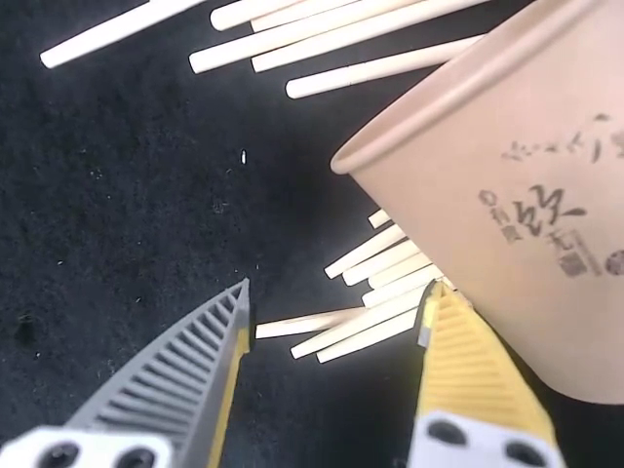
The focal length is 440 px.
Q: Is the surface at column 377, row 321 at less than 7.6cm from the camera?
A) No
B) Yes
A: A)
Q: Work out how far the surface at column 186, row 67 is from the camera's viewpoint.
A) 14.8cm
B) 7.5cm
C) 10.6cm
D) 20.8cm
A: A)
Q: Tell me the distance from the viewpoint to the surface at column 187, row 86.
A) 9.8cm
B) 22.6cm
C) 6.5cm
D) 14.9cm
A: D)
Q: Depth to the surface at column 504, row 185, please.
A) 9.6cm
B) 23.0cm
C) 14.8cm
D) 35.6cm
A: A)
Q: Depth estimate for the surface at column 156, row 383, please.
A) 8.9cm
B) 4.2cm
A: A)
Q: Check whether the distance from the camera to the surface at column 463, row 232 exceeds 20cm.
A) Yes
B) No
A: B)
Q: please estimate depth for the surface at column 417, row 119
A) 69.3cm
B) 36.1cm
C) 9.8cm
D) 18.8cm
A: C)
